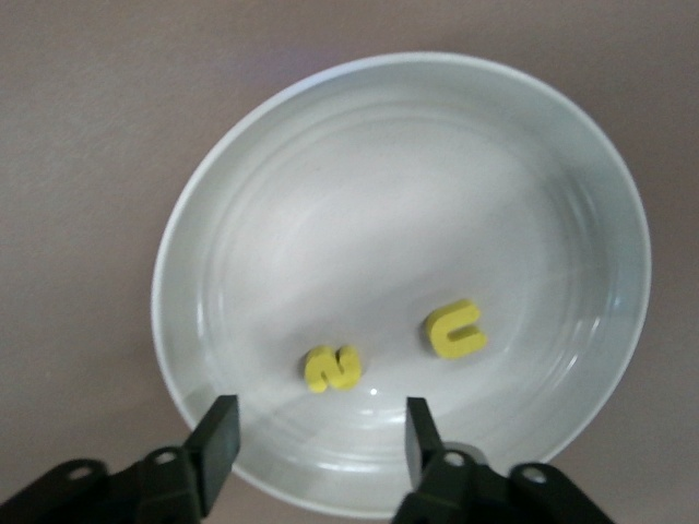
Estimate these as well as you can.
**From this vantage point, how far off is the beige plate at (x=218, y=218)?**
16.1 centimeters

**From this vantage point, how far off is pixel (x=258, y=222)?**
16.9 centimeters

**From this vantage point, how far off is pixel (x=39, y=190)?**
16.3 centimeters

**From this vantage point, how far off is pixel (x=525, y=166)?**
16.9 centimeters

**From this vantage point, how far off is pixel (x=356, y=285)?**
18.3 centimeters

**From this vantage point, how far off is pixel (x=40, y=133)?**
15.7 centimeters

